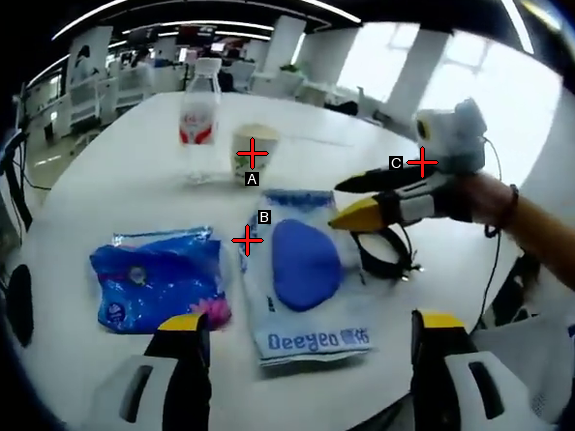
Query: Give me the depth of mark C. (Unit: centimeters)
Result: 19.7cm
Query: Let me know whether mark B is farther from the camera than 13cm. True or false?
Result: true
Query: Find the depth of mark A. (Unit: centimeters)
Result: 26.2cm
